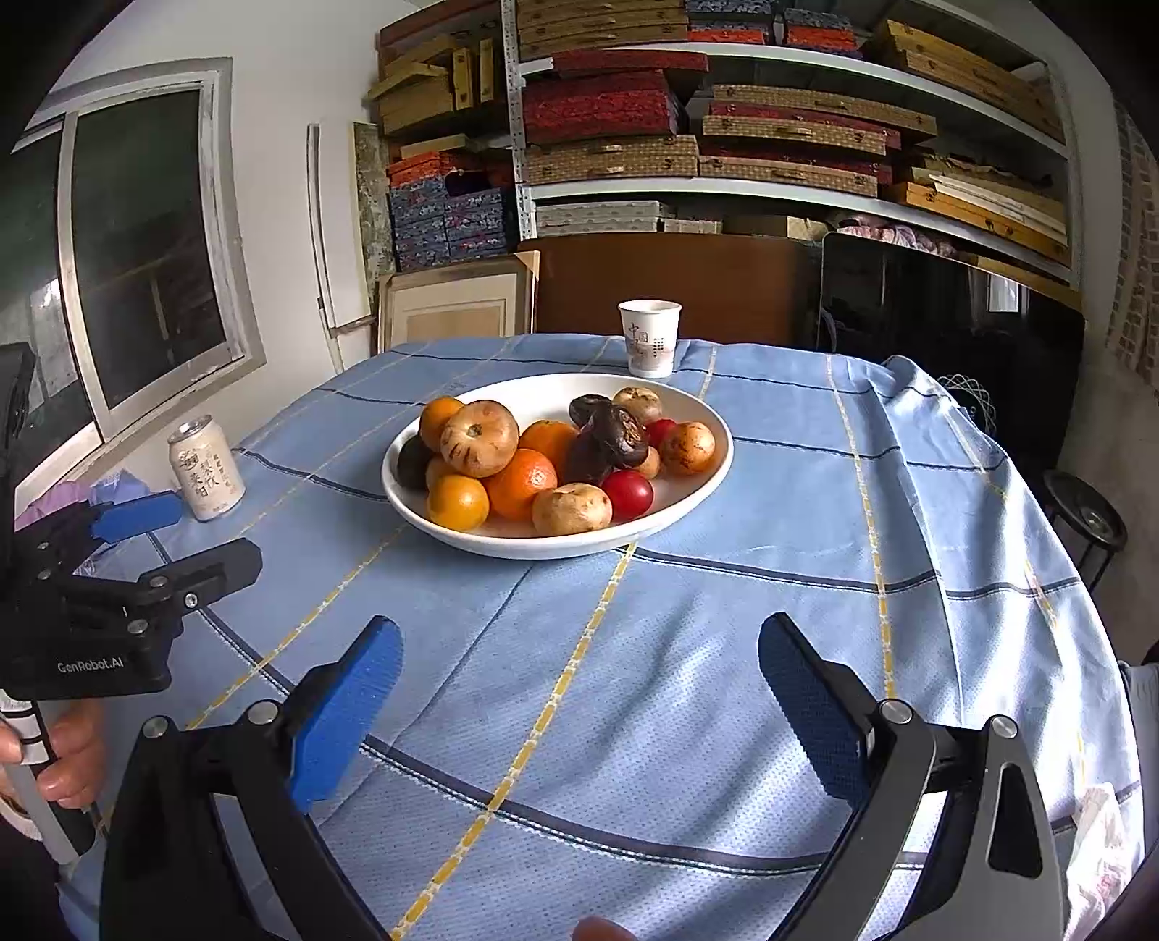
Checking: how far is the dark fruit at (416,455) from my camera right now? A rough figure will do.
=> 29 cm.
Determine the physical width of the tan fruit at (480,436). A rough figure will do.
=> 5 cm.
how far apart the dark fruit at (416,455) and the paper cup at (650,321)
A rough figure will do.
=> 31 cm.
